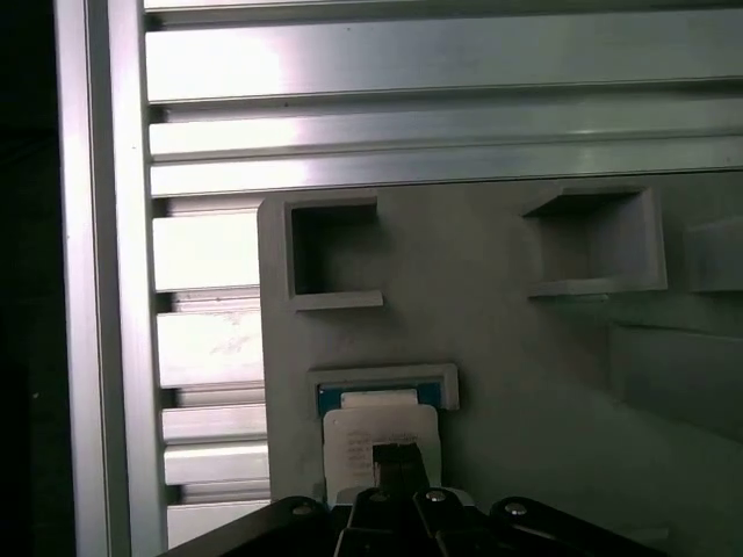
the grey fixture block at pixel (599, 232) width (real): 0.05 m.
